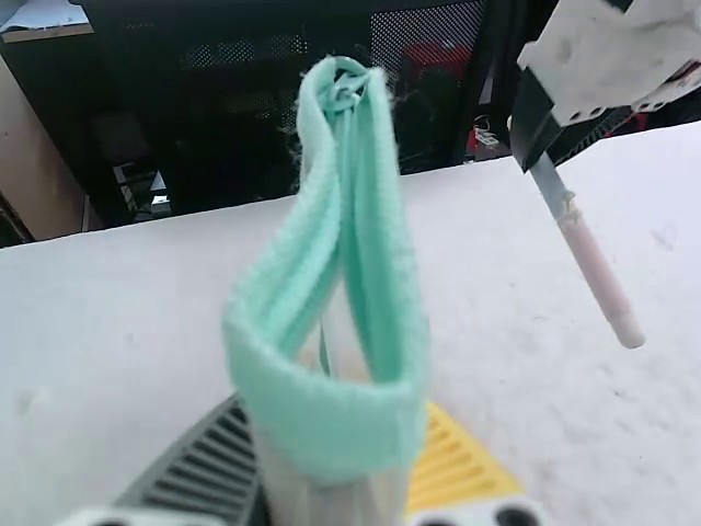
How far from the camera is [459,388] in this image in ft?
1.053

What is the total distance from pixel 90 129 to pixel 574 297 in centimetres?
133.4

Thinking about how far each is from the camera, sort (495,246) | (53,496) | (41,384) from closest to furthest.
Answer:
(53,496) → (41,384) → (495,246)

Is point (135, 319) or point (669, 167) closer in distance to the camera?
point (135, 319)

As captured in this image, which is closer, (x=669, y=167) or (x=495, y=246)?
(x=495, y=246)

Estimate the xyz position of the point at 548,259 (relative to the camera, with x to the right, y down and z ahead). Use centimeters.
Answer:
(16.7, -0.3, 42.1)

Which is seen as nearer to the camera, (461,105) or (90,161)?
(461,105)

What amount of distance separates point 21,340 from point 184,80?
0.997 ft

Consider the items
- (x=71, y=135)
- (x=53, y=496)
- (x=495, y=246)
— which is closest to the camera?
(x=53, y=496)

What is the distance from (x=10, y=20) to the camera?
1.189 metres

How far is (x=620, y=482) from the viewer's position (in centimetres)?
26.8

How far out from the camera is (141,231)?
0.478m

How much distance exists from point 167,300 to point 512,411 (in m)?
0.272

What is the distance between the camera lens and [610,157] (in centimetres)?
55.7

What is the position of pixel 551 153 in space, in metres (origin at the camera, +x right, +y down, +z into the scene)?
(0.109, -0.059, 0.269)

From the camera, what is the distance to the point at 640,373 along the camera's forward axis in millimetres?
325

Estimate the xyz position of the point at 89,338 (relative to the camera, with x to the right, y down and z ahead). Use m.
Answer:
(-0.196, 0.056, 0.372)

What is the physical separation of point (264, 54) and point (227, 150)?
143mm

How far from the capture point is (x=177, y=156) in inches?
24.34

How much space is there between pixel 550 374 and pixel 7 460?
0.342 meters

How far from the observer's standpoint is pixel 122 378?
1.115ft

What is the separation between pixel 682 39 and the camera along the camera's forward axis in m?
0.181

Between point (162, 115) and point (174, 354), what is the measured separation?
0.328m
